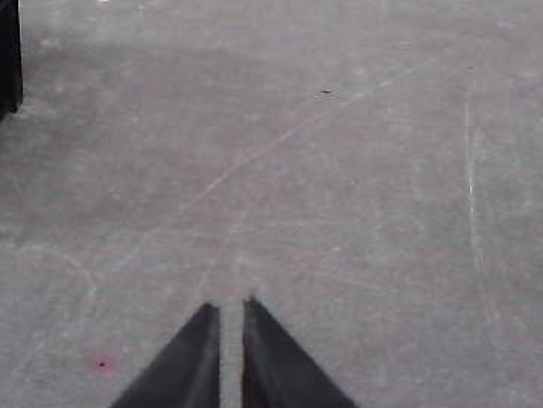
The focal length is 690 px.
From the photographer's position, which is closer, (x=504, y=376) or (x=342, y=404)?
(x=342, y=404)

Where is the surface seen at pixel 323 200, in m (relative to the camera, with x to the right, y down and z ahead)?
(0.027, -0.002, 0.360)

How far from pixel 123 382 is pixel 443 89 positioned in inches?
13.12

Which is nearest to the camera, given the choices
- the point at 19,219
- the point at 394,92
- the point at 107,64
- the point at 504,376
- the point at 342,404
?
the point at 342,404

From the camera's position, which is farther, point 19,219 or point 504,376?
point 19,219

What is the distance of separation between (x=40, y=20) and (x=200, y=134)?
6.84 inches

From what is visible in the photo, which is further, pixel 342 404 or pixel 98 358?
pixel 98 358

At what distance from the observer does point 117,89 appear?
0.416 m

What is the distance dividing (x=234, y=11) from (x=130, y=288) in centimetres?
32.5

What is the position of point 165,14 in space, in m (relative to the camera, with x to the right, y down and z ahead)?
(-0.082, -0.146, 0.519)

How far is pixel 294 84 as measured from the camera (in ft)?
1.514

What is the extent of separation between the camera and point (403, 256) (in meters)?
0.336

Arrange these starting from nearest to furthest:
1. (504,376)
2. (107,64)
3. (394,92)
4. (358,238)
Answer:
(504,376) < (358,238) < (107,64) < (394,92)

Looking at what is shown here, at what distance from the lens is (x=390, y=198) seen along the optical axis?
372 mm

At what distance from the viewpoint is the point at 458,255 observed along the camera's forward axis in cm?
34.4

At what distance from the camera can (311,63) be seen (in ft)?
1.618

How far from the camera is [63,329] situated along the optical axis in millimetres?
264

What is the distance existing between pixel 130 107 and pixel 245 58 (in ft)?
0.366

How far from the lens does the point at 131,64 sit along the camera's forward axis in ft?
1.462

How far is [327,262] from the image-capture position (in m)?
0.322

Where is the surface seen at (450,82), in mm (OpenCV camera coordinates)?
(129, -88, 502)

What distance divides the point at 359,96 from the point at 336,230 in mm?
150

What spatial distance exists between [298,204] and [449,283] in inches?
3.22
